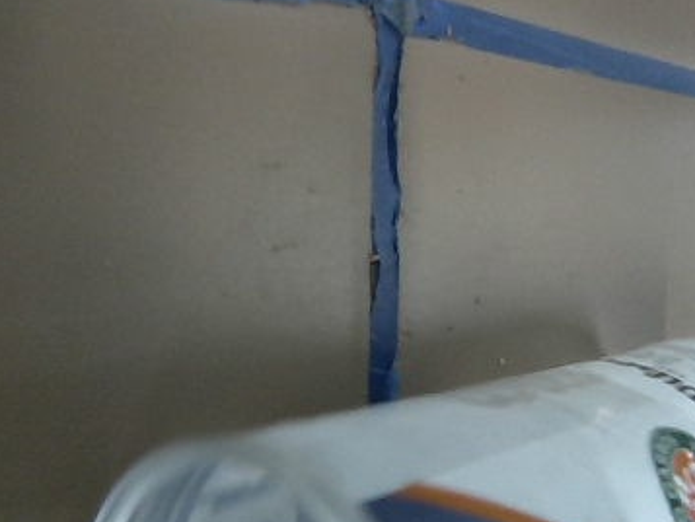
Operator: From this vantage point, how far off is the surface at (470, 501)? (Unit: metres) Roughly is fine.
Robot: 0.13 metres.
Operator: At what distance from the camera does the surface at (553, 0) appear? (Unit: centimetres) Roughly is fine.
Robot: Somewhere near 25 centimetres.
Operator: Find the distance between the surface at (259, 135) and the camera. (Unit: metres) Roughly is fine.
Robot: It's about 0.18 metres away.
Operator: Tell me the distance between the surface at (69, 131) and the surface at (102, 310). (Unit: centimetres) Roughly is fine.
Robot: 3 centimetres
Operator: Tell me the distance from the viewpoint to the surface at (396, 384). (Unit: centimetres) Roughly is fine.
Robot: The depth is 22 centimetres.
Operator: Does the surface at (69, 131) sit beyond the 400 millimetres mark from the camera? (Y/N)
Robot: N.
